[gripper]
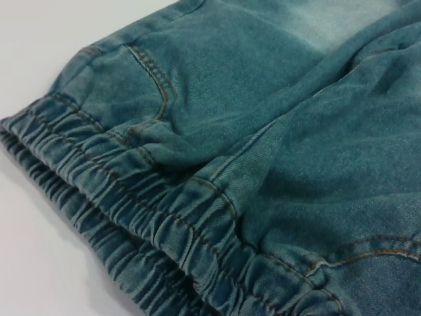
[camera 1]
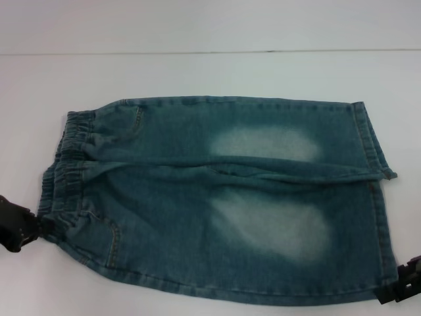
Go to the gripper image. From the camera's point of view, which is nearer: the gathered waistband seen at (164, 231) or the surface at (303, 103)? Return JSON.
{"result": "gathered waistband seen at (164, 231)"}
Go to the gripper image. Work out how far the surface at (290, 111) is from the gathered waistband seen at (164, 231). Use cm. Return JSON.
{"result_cm": 12.3}
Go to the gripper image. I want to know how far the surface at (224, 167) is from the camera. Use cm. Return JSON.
{"result_cm": 22.9}
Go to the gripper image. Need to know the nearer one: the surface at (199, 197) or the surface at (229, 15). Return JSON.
{"result": "surface at (199, 197)"}
